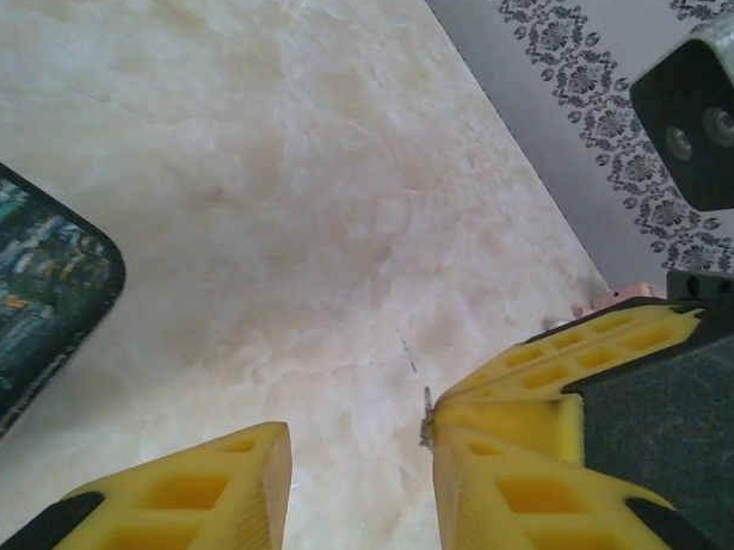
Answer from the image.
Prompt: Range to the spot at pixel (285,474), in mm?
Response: Approximately 89 mm.

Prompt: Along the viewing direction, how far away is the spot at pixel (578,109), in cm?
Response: About 54.4 cm.

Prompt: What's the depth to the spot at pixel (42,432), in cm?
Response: Roughly 16.6 cm.

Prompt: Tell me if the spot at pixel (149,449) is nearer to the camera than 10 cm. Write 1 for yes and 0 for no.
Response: 0

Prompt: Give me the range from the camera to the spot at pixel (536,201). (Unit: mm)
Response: It's 496 mm away.

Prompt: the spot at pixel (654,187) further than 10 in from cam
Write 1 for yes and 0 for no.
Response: 1

